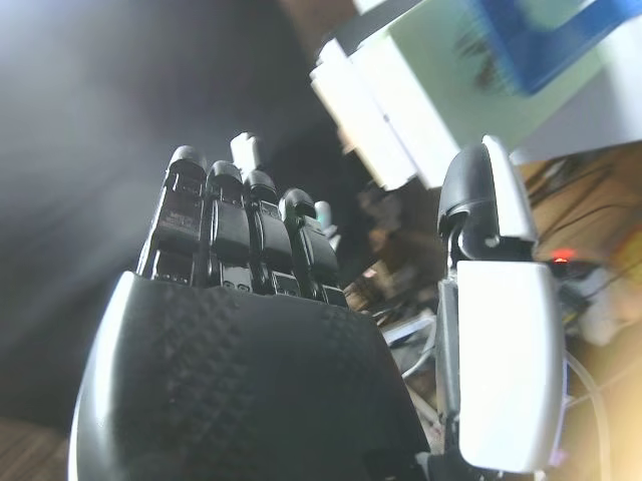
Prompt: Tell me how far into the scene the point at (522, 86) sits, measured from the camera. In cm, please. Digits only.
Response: 29.1

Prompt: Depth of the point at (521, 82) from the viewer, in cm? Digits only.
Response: 28.9

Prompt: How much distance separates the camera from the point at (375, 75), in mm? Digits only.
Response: 308

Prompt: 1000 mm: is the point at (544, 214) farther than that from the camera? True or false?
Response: false

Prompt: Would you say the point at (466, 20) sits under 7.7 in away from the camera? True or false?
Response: false

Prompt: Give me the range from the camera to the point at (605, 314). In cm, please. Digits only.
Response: 63.1

